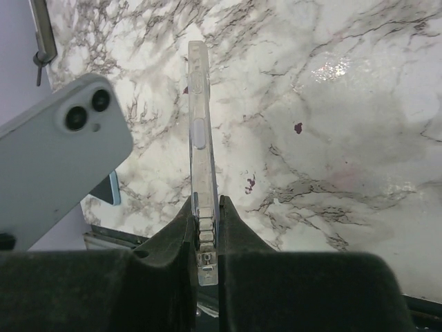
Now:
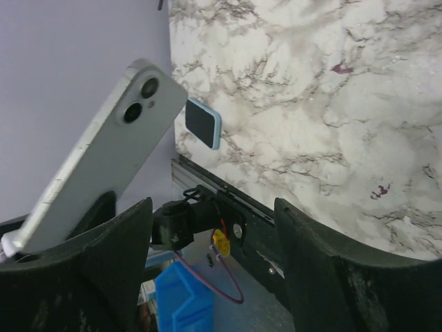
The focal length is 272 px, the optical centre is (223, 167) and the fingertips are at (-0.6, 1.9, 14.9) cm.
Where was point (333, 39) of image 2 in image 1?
[177, 68]
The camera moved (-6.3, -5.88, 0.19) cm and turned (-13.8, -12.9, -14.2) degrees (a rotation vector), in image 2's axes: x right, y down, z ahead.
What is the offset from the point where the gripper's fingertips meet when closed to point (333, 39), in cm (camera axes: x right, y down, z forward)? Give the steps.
In image 1: (177, 68)
Lens distortion: small
With the camera's turn undone = (177, 68) rotated by (13.8, 12.9, 14.2) degrees = (274, -16)
Disparity in x = 274 - 333 = -59 px
Pixels from centre = 274 - 223 = 51 px
Depth = (focal length * move right - pixels from centre * move ahead) / disparity = (272 * (-6.3) - 51 * 0.19) / (-59) = (-1713.6 - 9.69) / (-59) = -1723.29 / (-59) = 29.2 cm
Right of the camera: about 12.0 cm
Down from the camera: about -13.9 cm
Offset = (right, down, depth) - fingertips = (12.0, -13.9, 29.2) - (-0.6, 1.9, 14.9) = (12.6, -15.8, 14.3) cm
Would closing now pinch that exact spot? no
